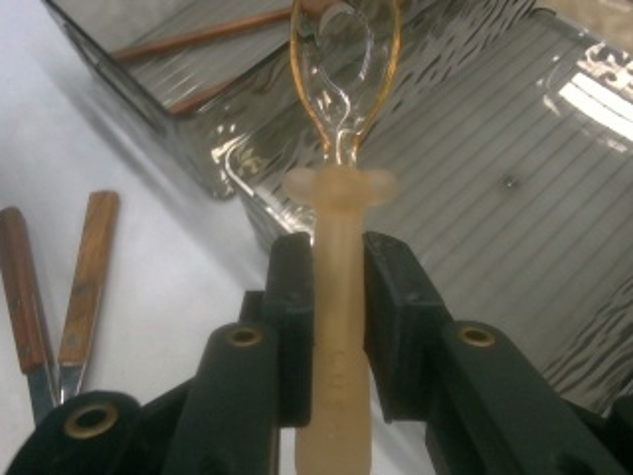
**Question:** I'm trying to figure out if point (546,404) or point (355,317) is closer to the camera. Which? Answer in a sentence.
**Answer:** Between point (546,404) and point (355,317), the one more in the foreground is point (546,404).

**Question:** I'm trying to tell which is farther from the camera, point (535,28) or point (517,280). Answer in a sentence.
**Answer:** Seen from the camera, of point (535,28) and point (517,280) the further one is point (535,28).

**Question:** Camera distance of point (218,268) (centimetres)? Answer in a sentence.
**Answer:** Point (218,268) sits 23.4cm from the camera.

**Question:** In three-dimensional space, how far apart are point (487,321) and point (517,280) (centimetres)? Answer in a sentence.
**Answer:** The distance separating point (487,321) and point (517,280) is roughly 2.8cm.

